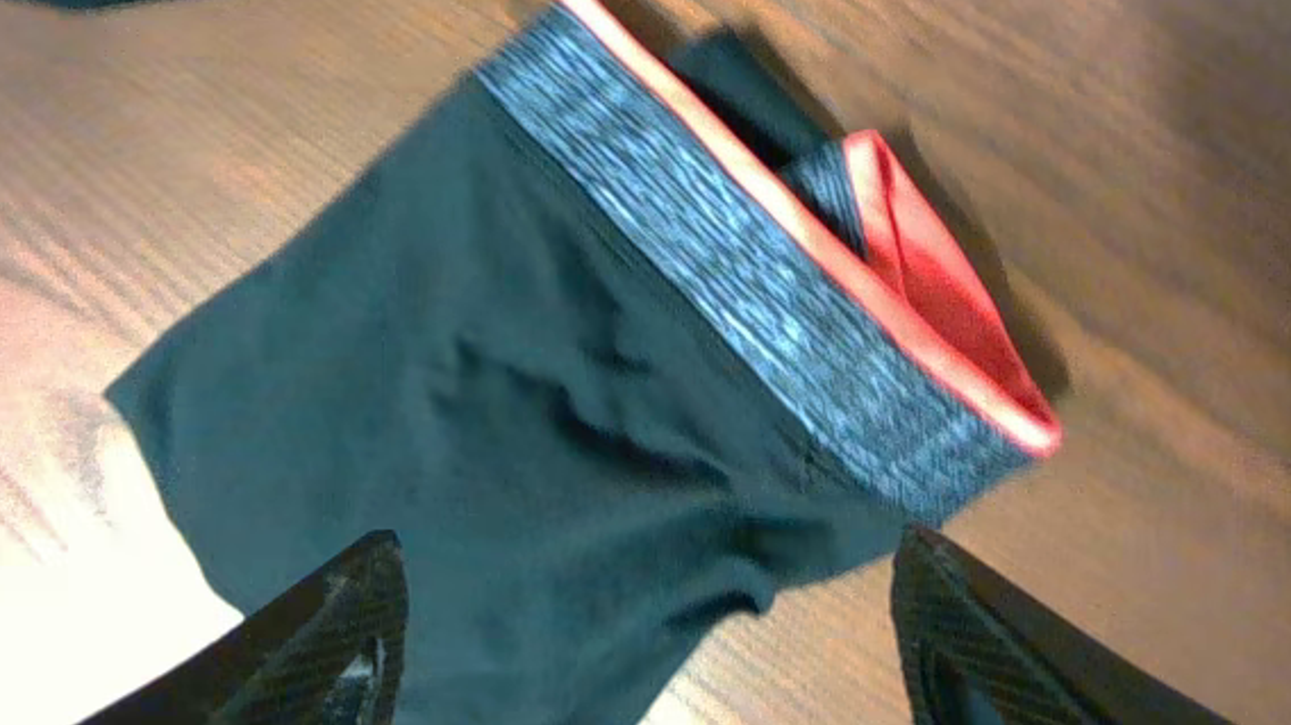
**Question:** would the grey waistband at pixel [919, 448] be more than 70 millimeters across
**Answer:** no

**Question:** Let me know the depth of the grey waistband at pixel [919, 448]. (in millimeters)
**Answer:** 207 millimeters

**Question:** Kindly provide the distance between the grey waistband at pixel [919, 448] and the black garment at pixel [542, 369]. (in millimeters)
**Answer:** 120 millimeters

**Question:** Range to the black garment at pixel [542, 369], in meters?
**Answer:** 0.247 meters

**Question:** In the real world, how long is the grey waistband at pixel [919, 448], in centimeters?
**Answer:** 19.6 centimeters

